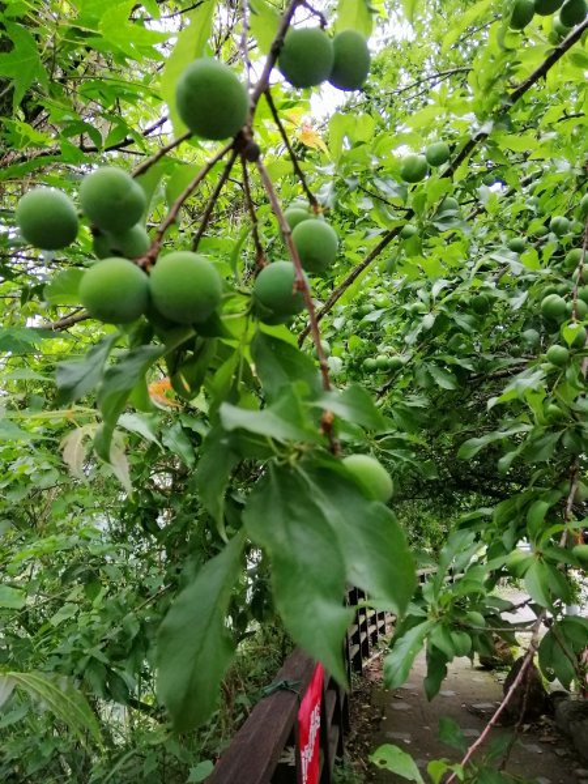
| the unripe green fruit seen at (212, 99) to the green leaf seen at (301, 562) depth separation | 2 inches |
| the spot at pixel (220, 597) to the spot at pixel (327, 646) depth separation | 2 inches |
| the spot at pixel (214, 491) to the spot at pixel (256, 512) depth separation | 2 inches |
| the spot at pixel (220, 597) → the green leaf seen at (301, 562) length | 2 inches |
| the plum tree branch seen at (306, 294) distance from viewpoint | 12 inches |
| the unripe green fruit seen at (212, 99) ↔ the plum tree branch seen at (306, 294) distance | 3 inches |
